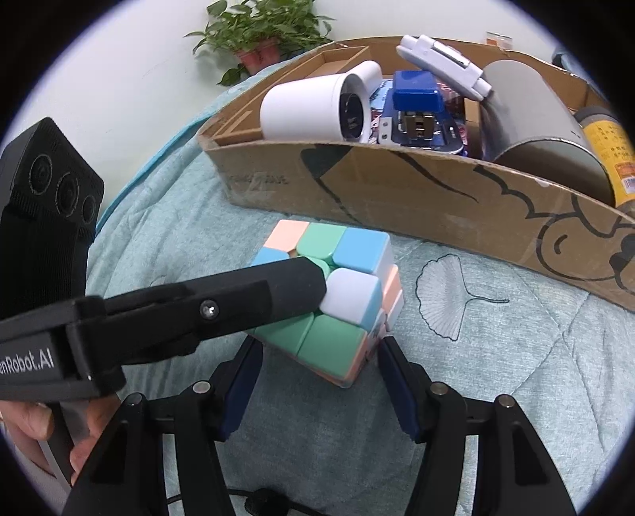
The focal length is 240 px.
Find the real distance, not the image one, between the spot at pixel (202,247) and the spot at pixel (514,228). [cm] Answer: 22.5 centimetres
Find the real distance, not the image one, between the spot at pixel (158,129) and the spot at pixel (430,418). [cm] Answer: 80.7 centimetres
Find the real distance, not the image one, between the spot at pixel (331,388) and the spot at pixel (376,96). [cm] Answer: 25.1 centimetres
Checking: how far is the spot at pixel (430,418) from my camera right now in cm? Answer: 6.0 centimetres
